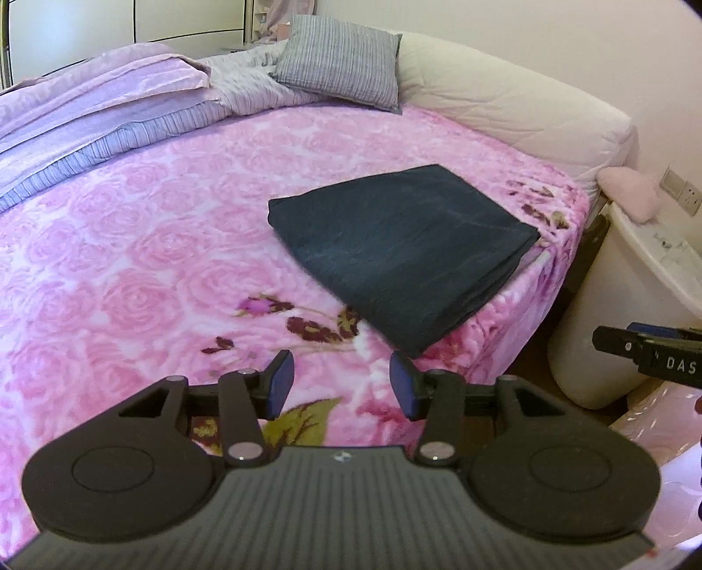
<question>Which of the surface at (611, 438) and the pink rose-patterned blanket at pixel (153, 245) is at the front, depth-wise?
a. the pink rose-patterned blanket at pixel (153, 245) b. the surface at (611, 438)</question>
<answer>b. the surface at (611, 438)</answer>
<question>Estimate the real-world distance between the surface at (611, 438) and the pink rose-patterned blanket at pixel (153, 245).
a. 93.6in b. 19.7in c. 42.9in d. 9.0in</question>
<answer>b. 19.7in</answer>
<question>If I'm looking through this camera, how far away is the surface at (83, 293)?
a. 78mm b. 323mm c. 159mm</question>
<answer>b. 323mm</answer>
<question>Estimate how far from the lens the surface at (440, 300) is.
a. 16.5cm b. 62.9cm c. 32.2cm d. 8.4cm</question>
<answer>c. 32.2cm</answer>
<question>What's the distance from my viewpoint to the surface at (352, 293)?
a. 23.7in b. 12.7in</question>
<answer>b. 12.7in</answer>
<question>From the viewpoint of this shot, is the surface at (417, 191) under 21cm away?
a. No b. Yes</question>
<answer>a. No</answer>
